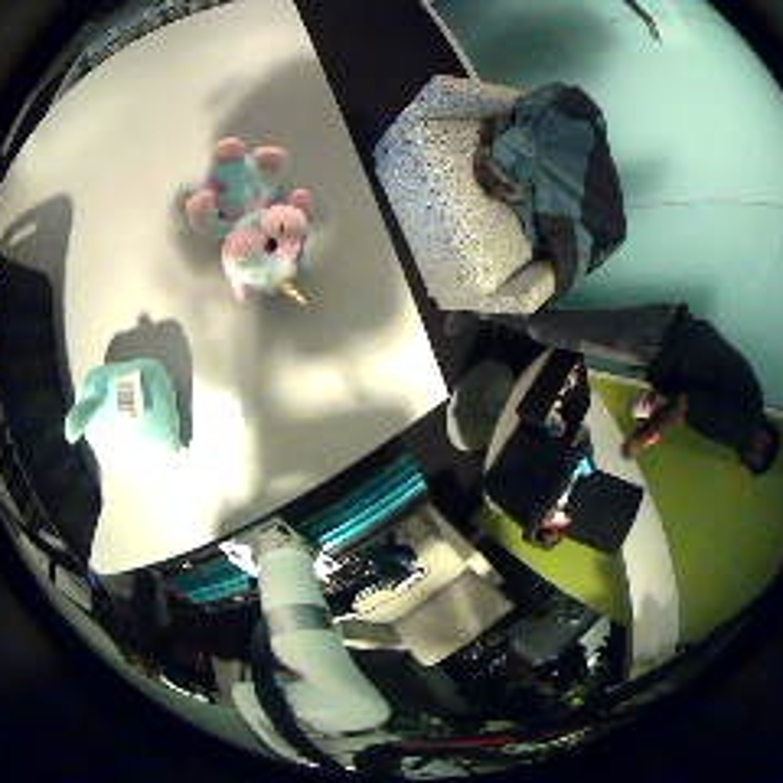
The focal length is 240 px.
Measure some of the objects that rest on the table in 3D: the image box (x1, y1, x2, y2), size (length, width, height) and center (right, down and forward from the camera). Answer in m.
unicorn plush toy: [186, 137, 313, 303]; [0.143, 0.110, 0.077]; [-0.132, -0.146, 0.163] m

